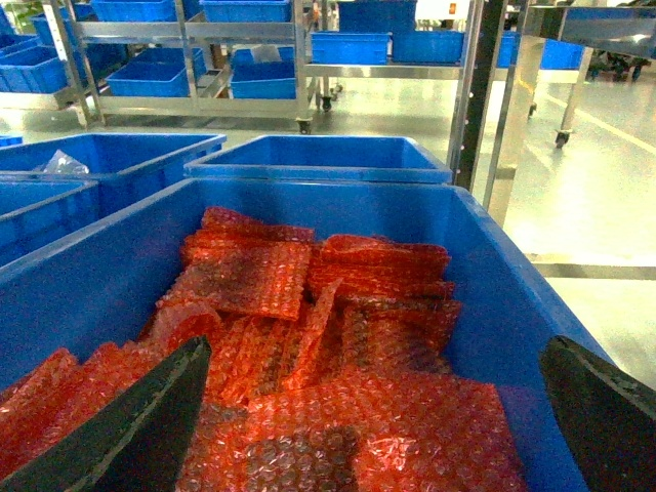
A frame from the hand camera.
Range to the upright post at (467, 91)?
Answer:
Around 70.9 cm
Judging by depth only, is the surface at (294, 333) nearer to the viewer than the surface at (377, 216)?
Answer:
Yes
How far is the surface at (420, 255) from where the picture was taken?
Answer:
Around 43.1 cm
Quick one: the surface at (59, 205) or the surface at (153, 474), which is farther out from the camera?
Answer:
The surface at (59, 205)
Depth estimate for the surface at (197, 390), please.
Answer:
Around 9.1 cm
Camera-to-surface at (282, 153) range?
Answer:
Around 96.2 cm
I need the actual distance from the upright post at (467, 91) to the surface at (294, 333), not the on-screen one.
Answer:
Around 56.5 cm
